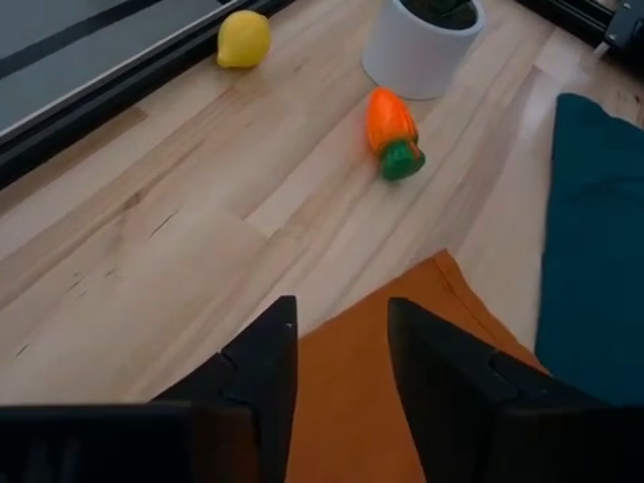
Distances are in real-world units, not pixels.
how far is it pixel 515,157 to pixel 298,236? 244 mm
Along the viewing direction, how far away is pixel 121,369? 242 mm
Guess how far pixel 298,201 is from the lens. 335 mm
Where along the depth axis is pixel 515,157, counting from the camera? 427 mm
